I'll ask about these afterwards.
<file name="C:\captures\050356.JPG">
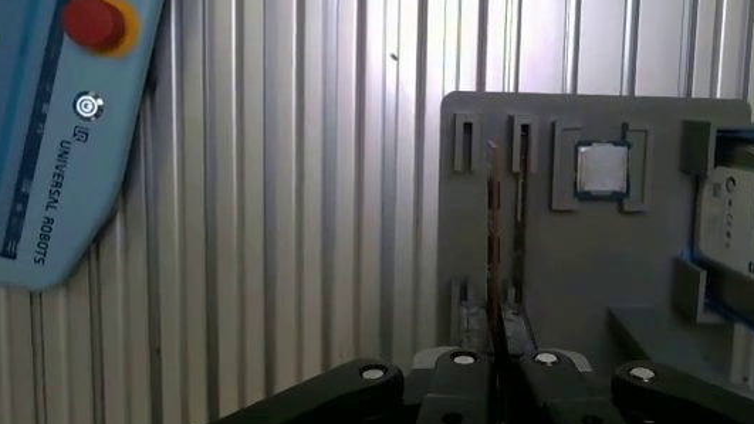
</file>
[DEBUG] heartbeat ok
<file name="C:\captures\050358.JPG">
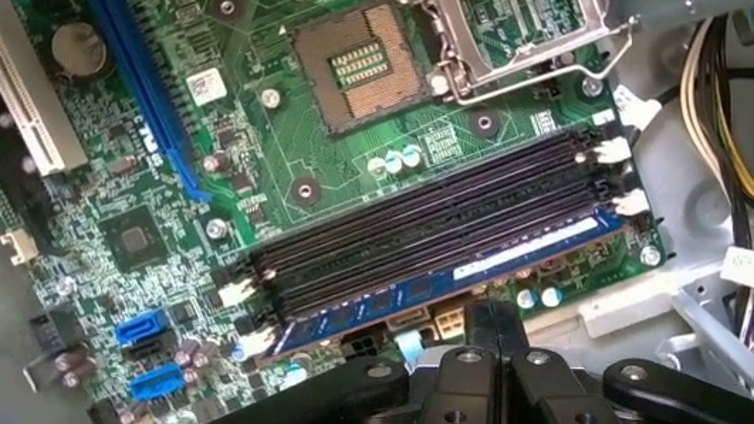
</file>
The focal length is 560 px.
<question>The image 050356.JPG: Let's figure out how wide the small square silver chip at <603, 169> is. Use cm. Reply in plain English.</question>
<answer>Around 3.3cm across.</answer>
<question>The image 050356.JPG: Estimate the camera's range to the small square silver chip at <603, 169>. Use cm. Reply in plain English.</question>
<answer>35.8cm or so.</answer>
